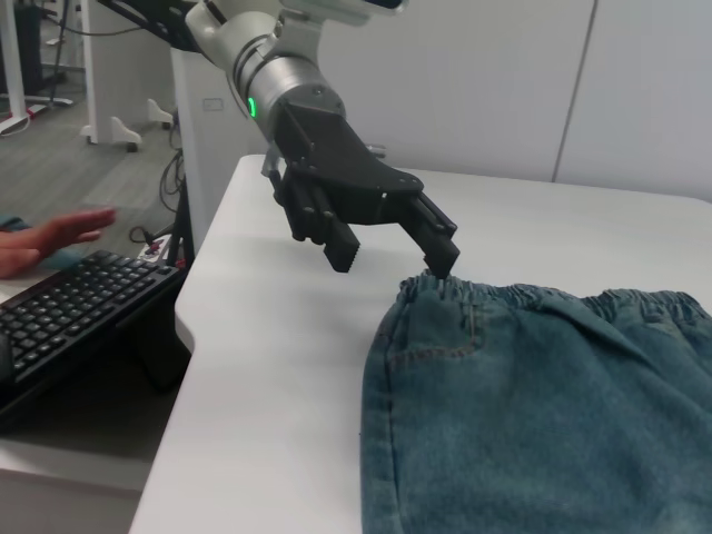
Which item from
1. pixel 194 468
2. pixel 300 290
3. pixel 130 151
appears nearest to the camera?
pixel 194 468

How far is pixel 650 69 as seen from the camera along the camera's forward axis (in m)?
0.747

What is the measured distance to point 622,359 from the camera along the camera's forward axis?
0.464 meters

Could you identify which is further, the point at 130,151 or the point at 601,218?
the point at 130,151

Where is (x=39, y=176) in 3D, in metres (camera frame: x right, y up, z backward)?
(-1.149, 0.327, -2.416)

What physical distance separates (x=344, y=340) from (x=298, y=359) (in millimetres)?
39

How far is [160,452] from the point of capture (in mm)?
343

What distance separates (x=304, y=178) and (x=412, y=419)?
0.489ft

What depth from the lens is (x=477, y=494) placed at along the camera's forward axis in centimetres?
33.8

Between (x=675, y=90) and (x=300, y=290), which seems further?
(x=675, y=90)

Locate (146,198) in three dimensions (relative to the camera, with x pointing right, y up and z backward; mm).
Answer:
(-744, 240, -2322)

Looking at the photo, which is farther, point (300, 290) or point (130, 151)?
point (130, 151)

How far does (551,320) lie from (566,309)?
0.059 ft

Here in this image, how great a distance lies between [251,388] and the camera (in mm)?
396

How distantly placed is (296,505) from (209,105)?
48.77 inches

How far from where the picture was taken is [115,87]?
8.741 feet

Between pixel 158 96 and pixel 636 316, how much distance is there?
9.134 ft

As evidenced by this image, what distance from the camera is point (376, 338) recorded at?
0.455 m

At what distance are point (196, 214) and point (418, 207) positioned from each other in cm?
123.8

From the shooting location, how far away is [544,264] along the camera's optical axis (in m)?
0.601

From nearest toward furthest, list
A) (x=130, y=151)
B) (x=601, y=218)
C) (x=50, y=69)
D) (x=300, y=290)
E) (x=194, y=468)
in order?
(x=194, y=468), (x=300, y=290), (x=601, y=218), (x=130, y=151), (x=50, y=69)

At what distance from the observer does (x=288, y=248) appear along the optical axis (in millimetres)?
575

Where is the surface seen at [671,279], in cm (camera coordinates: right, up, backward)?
(27.2, -1.0, -59.9)
